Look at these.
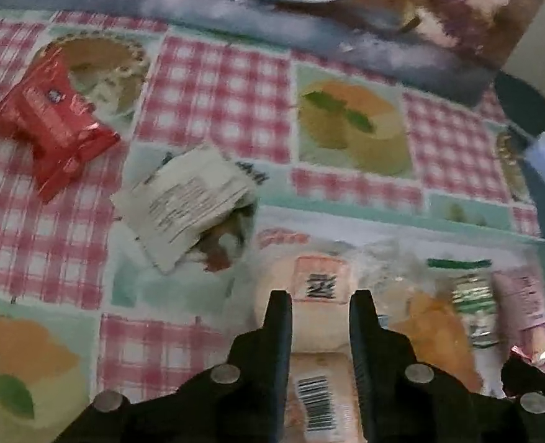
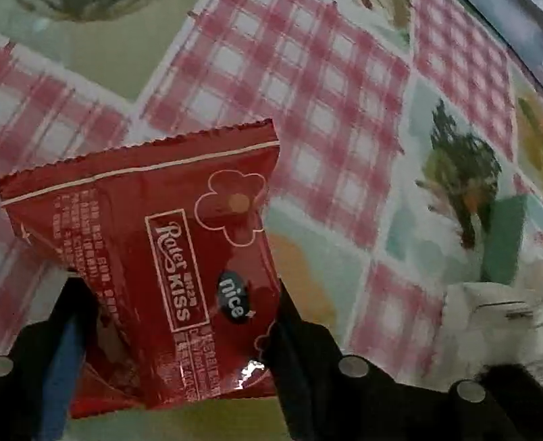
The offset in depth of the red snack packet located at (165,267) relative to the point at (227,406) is -5.9 cm.
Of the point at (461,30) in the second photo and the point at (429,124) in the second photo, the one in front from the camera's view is the point at (429,124) in the second photo.
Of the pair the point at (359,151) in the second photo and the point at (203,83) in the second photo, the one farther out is the point at (359,151) in the second photo.
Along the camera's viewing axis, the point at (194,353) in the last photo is 9.3 cm out.
